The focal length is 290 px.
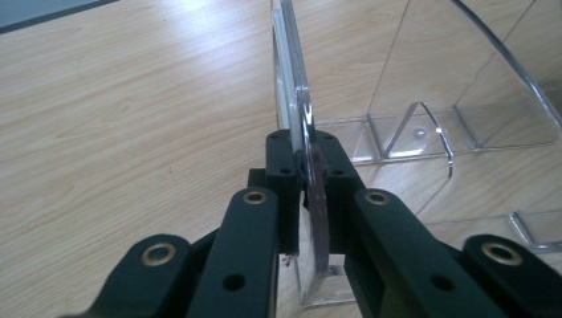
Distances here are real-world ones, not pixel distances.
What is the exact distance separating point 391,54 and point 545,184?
0.576 feet

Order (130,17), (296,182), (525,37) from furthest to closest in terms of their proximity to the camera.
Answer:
(130,17) > (525,37) > (296,182)

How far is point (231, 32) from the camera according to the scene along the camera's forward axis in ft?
1.080

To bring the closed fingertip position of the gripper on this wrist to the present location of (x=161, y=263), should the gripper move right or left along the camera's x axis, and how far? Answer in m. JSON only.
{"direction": "left", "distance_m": 0.029}

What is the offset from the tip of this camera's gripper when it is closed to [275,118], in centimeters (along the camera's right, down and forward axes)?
(-1.0, -3.2, 15.1)

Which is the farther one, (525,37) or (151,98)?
(525,37)

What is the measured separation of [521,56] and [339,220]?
0.342 meters

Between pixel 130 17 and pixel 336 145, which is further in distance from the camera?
pixel 130 17

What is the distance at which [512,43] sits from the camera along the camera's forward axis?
12.16 inches

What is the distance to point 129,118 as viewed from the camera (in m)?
0.264

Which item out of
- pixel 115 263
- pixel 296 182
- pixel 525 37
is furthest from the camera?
pixel 525 37

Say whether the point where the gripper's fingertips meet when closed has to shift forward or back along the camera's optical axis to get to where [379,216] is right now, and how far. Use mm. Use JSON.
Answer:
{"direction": "back", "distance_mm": 39}

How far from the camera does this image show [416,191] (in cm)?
21.6

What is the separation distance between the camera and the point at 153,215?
0.212 meters

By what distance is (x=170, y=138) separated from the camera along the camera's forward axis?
0.250 metres

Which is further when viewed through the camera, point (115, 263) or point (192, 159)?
point (192, 159)

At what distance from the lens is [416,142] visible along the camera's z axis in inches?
9.45

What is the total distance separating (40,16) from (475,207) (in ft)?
1.676

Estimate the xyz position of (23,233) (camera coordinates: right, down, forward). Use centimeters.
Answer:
(-18.7, 5.4, 20.7)

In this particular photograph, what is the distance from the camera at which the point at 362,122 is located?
253mm

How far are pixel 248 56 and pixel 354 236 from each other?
268mm

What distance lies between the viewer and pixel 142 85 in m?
0.286

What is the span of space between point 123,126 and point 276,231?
0.242 meters

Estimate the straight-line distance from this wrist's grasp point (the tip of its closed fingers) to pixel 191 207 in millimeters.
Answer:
135

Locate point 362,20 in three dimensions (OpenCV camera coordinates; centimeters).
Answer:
(9.5, -16.2, 33.5)

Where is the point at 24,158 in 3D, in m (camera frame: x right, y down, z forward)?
(-0.218, -0.001, 0.243)

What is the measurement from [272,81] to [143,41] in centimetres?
16.3
